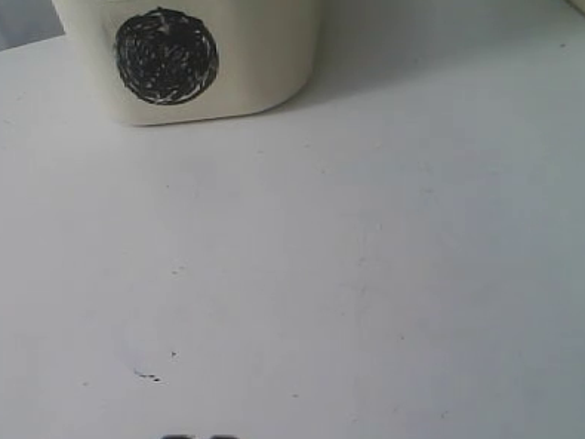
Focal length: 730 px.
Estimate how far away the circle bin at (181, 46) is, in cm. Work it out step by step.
Physical size ≈ 15.3 cm
Edge pixels: (77, 48), (314, 48)
Apparent size = 314 - 77 = 237 px
Distance = focal length * physical size / apparent size = 730 * 15.3 / 237 = 47.1 cm
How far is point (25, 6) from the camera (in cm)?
72.5
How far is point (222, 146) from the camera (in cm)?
46.8
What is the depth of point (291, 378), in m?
0.31
